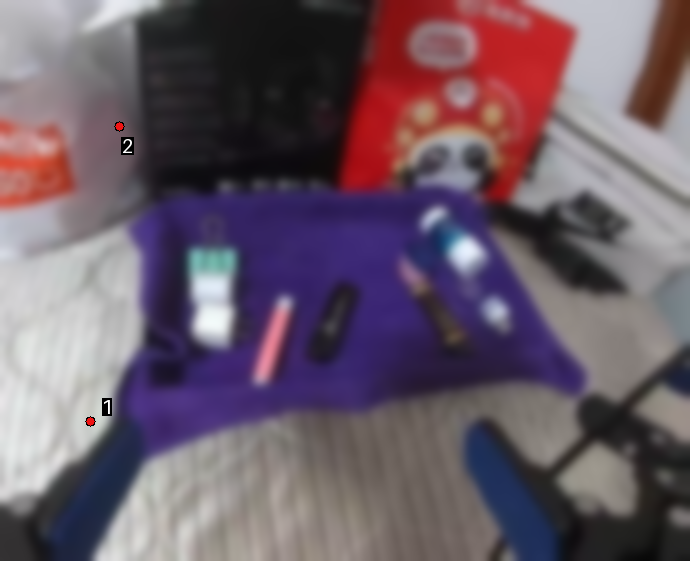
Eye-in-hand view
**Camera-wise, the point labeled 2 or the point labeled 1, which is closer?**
The point labeled 1

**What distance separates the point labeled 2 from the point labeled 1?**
26.2 cm

